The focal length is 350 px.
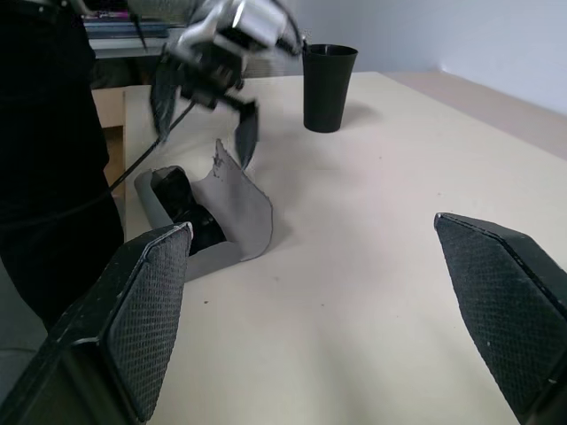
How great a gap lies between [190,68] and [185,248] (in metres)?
0.246

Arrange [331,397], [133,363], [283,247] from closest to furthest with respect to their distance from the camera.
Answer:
1. [133,363]
2. [331,397]
3. [283,247]

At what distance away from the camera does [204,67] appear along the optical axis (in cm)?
29.9

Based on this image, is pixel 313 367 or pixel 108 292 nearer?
pixel 108 292

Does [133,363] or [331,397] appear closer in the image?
[133,363]

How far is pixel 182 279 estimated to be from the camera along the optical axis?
93 millimetres

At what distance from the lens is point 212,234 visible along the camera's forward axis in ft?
0.971

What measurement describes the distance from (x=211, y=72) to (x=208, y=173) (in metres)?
0.140

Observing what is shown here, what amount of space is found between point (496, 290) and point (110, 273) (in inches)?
3.13

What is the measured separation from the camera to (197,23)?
0.300 m

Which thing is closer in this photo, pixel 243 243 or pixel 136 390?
pixel 136 390

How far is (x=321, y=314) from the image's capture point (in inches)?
10.08

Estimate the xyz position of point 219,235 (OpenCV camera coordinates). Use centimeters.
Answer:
(-5.3, 2.2, 29.8)

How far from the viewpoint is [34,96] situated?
443mm

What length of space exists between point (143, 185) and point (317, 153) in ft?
0.757

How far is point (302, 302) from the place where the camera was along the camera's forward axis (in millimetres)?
266

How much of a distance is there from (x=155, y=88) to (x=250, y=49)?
0.090 m

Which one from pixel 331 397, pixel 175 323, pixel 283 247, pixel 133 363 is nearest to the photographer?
pixel 133 363

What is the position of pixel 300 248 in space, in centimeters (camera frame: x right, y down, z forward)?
(1.7, 3.5, 31.8)

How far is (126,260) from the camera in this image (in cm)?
7.1

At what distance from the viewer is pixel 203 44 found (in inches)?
11.37

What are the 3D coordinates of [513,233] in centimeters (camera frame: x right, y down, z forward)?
(5.0, 0.5, 7.6)

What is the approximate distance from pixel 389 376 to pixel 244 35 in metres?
0.266
